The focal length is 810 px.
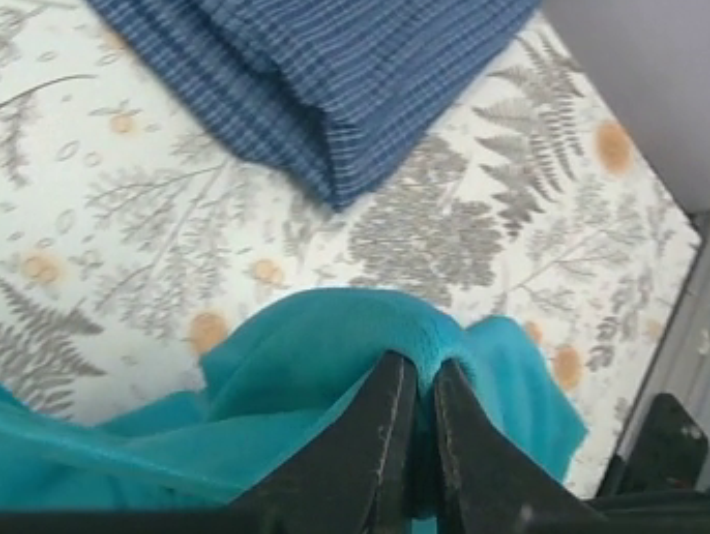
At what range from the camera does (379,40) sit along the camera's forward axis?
1.447ft

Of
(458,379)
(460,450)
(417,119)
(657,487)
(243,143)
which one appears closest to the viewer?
(460,450)

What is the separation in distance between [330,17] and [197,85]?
0.08 metres

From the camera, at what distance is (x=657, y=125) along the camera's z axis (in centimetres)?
63.6

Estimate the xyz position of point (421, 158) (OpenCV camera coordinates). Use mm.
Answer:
(40, -65, 487)

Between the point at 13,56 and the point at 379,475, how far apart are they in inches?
13.16

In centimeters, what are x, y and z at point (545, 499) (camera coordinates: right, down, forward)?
(1.9, 2.4, 8.1)

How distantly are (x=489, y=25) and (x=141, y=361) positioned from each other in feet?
0.91

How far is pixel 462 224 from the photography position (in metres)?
0.50

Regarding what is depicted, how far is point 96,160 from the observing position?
378 millimetres

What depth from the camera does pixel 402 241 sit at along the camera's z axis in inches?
18.55

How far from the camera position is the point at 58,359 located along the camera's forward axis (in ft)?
1.17

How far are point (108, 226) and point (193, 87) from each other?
7.9cm

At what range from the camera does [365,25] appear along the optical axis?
0.44 metres

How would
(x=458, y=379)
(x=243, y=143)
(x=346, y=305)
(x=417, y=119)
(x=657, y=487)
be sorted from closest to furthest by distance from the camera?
1. (x=458, y=379)
2. (x=346, y=305)
3. (x=243, y=143)
4. (x=417, y=119)
5. (x=657, y=487)

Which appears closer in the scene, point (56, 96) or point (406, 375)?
point (406, 375)

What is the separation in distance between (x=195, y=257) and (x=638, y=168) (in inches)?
14.56

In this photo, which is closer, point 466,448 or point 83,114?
point 466,448

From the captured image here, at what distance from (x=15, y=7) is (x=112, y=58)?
4.5 cm

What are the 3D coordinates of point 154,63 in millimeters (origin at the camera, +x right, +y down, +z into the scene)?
(-94, -96, 393)

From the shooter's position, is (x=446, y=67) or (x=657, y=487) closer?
(x=446, y=67)

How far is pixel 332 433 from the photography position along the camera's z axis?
0.334ft

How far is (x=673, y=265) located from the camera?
0.62 m
